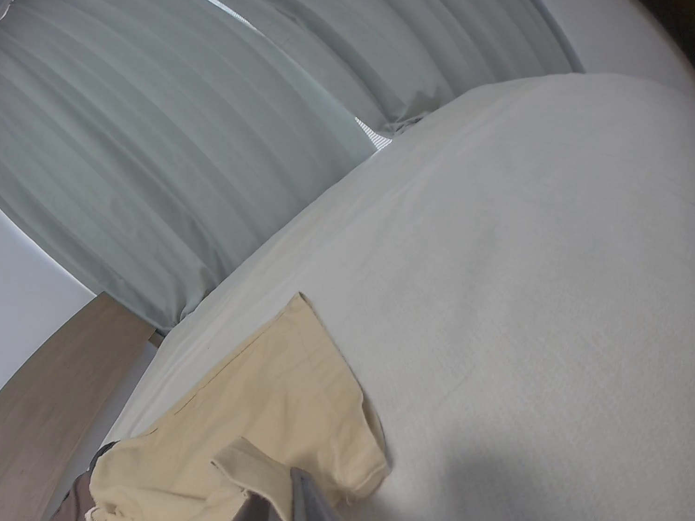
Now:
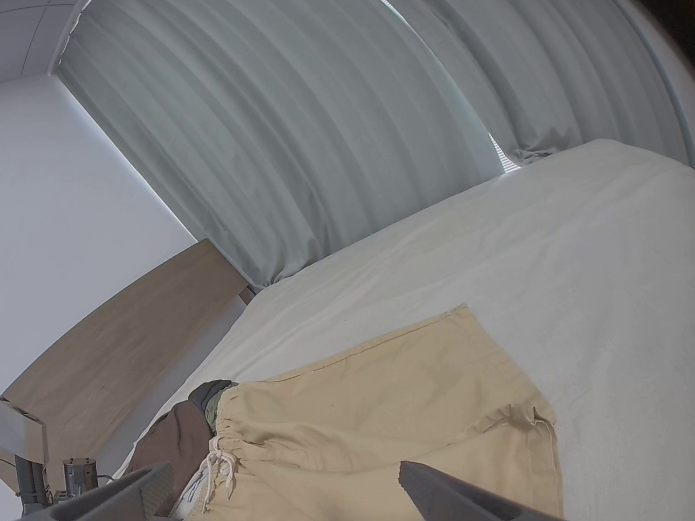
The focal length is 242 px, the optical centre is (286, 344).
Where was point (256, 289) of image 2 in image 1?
[164, 332]
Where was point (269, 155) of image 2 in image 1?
[142, 194]
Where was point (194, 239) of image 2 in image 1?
[93, 294]
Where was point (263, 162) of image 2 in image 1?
[138, 202]
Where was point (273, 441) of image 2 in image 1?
[110, 509]
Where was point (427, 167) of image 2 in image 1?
[297, 167]
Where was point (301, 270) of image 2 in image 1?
[201, 302]
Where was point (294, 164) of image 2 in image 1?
[168, 196]
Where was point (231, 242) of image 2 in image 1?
[128, 290]
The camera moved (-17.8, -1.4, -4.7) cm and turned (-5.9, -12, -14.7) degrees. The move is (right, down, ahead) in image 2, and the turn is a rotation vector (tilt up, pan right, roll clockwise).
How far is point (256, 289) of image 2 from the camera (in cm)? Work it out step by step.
Match in image 1: (164, 332)
Lens distortion: too large to triangulate
Depth by eye ~ 146.4 cm
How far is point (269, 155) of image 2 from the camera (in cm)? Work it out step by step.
Match in image 1: (142, 194)
Lens distortion: too large to triangulate
Depth by eye ~ 94.4 cm
